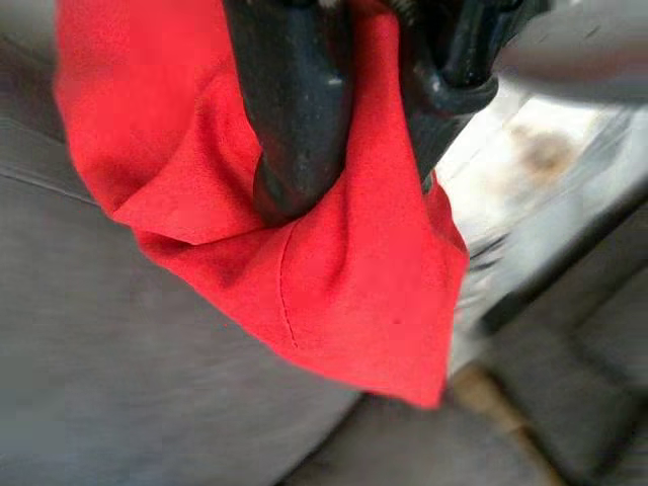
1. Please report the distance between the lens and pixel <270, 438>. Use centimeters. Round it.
44
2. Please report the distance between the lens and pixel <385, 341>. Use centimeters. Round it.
8
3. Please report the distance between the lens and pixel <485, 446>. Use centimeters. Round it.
45
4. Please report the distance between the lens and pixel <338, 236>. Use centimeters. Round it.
6
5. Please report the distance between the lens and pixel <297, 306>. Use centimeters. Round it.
7
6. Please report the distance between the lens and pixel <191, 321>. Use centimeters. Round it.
34
